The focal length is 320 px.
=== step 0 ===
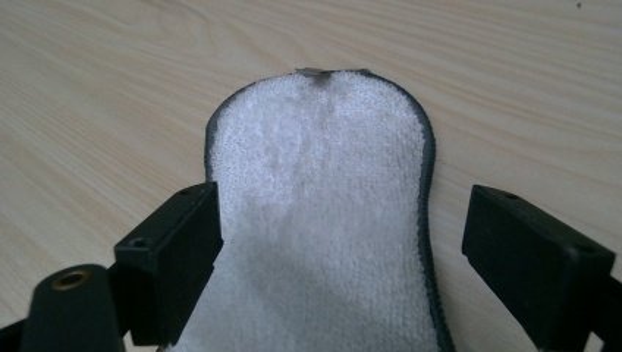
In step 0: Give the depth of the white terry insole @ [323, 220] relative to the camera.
12.9 centimeters
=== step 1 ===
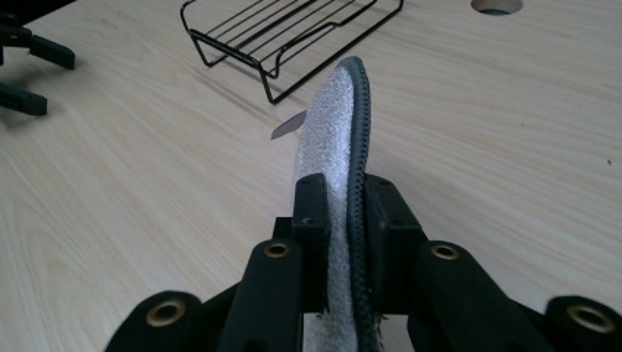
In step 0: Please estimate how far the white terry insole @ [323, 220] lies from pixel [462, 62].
11.0 centimeters
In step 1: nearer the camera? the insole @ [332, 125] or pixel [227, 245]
the insole @ [332, 125]
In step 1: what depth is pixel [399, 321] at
16.7 centimeters
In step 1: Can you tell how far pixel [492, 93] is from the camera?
25.6 centimeters
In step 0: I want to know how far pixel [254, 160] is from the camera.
14.5 centimeters
